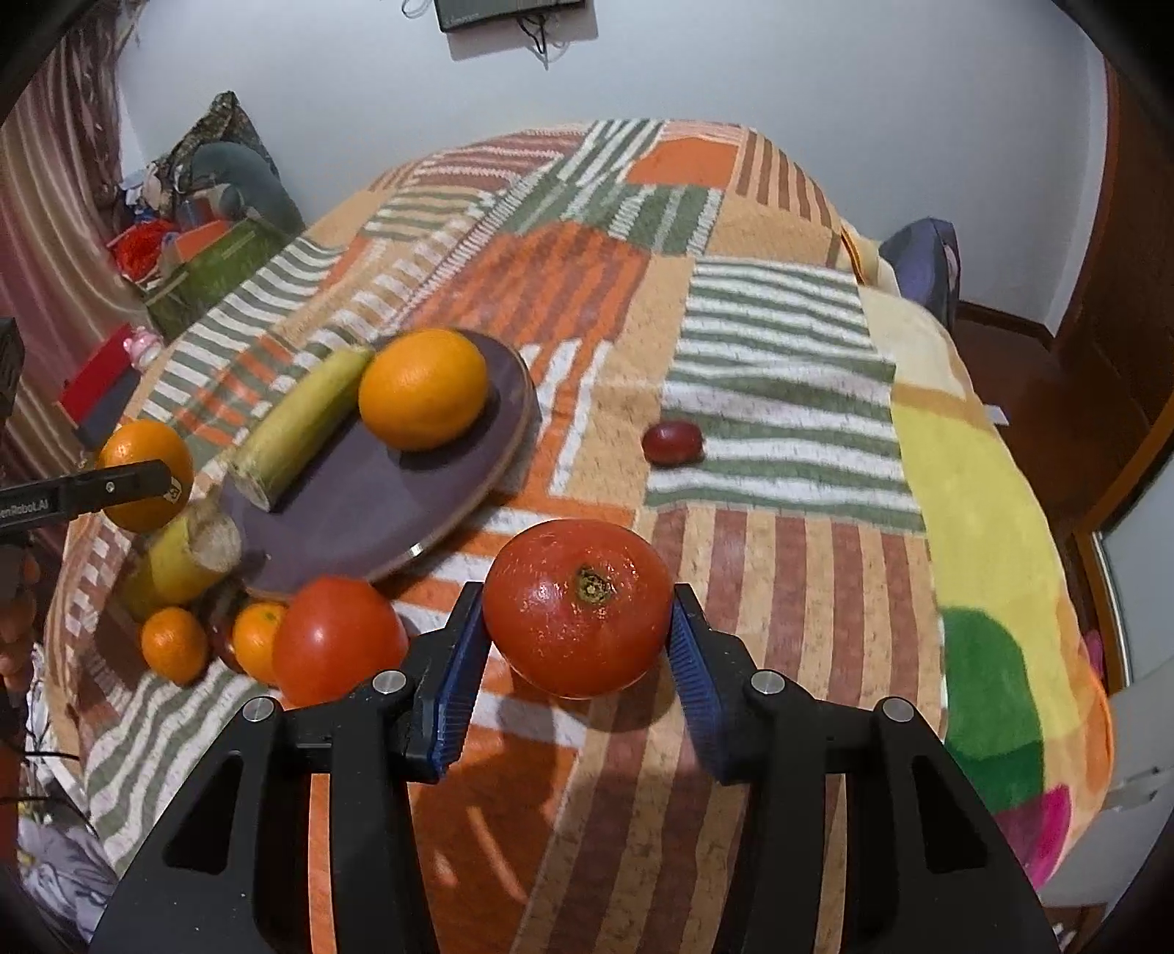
Prompt: Trimming the image upward from its lower edge, which of the large tomato at (577, 597) or the small dark red fruit at (670, 442) is the last to be trimmed off?
Response: the small dark red fruit

Prompt: Which of the large tomato at (577, 597) or the red tomato at (340, 634) would a right-to-left scan of the image pass over first?
Response: the large tomato

Prompt: Is it untrue that the small dark red fruit at (670, 442) is not left of the red tomato at (340, 634)?
Response: no

